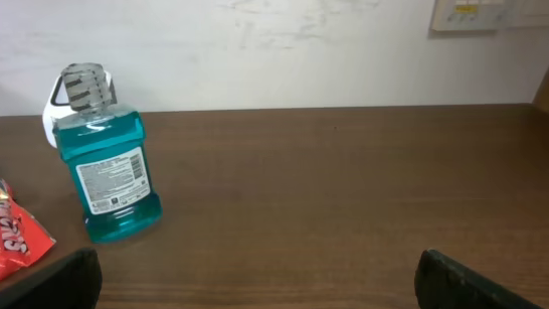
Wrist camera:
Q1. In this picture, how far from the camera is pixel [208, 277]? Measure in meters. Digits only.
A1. 0.297

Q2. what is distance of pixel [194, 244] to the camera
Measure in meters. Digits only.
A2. 0.331

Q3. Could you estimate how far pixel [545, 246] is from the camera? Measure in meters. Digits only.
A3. 0.343

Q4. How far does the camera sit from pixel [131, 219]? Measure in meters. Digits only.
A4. 0.326

